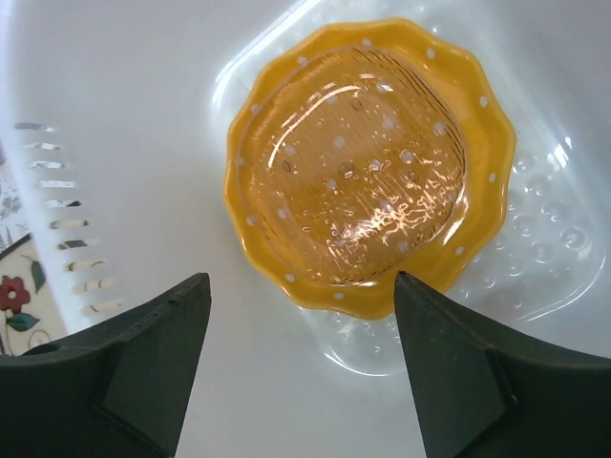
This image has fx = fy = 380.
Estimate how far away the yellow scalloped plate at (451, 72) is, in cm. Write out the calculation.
Actual size ≈ 19.0 cm
Opposite edges: (238, 232), (497, 102)
Size in pixels = √((497 − 238)² + (232 − 102)²) = 290 px
Distance = focal length × actual size / size in pixels = 380 × 19.0 / 290 = 24.9 cm
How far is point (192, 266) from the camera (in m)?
0.246
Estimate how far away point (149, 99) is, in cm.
26.7
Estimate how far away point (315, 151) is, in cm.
27.0
